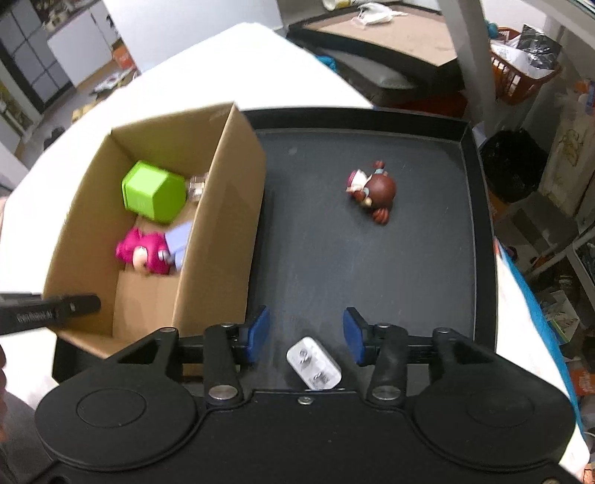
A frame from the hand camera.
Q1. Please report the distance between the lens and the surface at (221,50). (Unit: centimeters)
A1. ~43.0cm

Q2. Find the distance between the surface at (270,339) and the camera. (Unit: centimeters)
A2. ~20.9cm

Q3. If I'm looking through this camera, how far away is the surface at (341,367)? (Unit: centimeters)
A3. ~19.3cm

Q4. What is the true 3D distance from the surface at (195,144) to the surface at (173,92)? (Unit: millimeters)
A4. ~275mm

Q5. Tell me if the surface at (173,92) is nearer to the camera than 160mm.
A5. no

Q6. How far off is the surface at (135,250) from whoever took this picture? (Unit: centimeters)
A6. ~21.5cm

